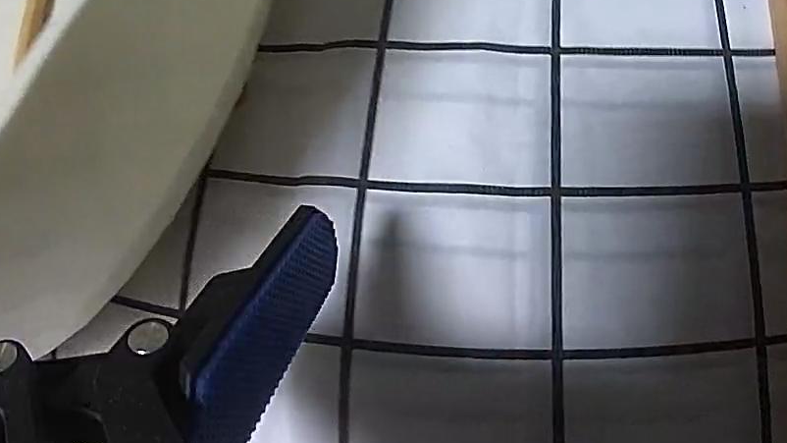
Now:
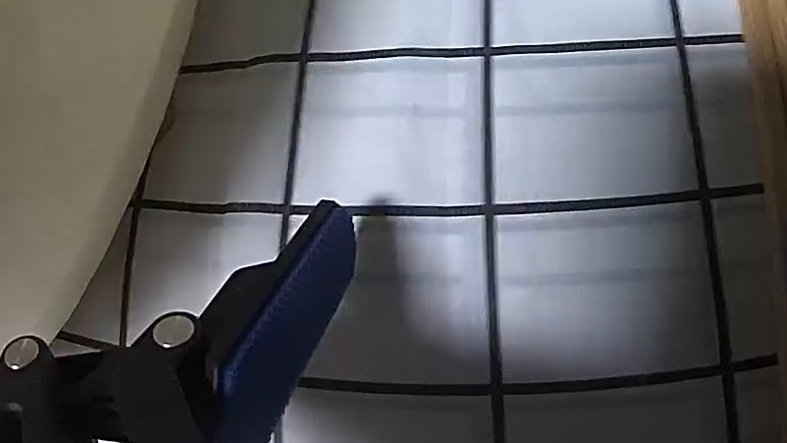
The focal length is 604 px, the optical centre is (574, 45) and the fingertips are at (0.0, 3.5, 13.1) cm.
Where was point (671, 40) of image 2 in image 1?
[718, 51]
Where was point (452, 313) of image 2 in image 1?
[515, 286]
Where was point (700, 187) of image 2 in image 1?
[742, 180]
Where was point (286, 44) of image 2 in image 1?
[364, 31]
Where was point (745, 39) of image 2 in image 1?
[777, 55]
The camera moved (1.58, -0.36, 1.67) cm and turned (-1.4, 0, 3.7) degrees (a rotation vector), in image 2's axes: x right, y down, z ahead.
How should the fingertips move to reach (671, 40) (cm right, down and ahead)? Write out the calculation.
Same point in image 1: (718, 51)
Lens distortion: small
With the camera's turn undone = (718, 51) rotated by (1.4, 0, -3.7) degrees = (718, 27)
Parallax in x = 718 - 671 = 47 px
Pixels from centre = 718 - 574 = 144 px
Depth = (focal length * move right - pixels from centre * move ahead) / parallax = (604 * 1.58 - 144 * 1.67) / 47 = (954.32 - 240.48) / 47 = 713.84 / 47 = 15.2 cm
Right of the camera = (x - centre x) * depth / focal length = (671 - 574) * 15.2 / 604 = 2.4 cm
Down from the camera = (y - centre y) * depth / focal length = (40 - 45) * 15.2 / 604 = -0.1 cm
Offset = (right, down, depth) - fingertips = (2.4, -0.1, 15.2) - (0.0, 3.5, 13.1) = (2.4, -3.6, 2.1) cm
Between the fingers? no
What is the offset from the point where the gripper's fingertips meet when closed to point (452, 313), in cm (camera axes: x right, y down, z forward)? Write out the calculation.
Same point in image 1: (515, 286)
Lens distortion: too large to triangulate
Estimated depth ~ 11.5 cm
Right of the camera ~ -2.5 cm
Down from the camera ~ 5.6 cm
Offset = (right, down, depth) - fingertips = (-2.5, 5.6, 11.5) - (0.0, 3.5, 13.1) = (-2.5, 2.1, -1.6) cm
Between the fingers? maybe
